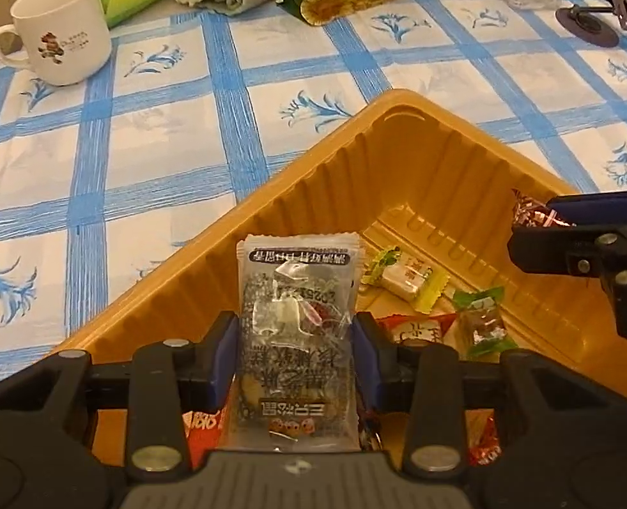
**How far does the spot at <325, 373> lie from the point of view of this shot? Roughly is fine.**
15 centimeters or so.

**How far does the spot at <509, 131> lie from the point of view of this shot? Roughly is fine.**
35 centimeters or so.

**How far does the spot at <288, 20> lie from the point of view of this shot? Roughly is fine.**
43 centimeters or so.

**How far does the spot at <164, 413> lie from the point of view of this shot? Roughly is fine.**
7 centimeters or so.

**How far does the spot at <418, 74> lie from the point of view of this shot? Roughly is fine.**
38 centimeters or so.

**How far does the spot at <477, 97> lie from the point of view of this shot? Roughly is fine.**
37 centimeters or so.

